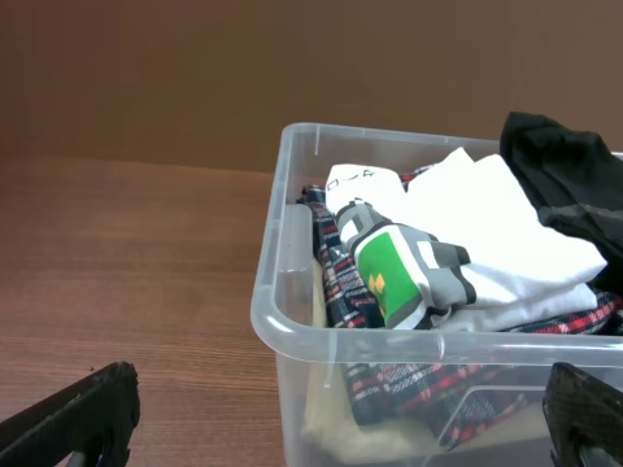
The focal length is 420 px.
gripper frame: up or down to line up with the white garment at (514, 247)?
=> It's down.
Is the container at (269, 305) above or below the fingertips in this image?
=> In the image, the container at (269, 305) is above the fingertips.
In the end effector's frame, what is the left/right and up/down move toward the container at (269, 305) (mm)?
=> It's 29 millimeters to the left and 27 millimeters down in the gripper's frame.
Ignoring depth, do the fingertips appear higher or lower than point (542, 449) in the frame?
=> The fingertips are higher in the frame.
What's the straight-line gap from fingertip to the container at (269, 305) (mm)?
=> Around 79 millimeters to the container at (269, 305).
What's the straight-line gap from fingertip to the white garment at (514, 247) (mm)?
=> Around 181 millimeters to the white garment at (514, 247).
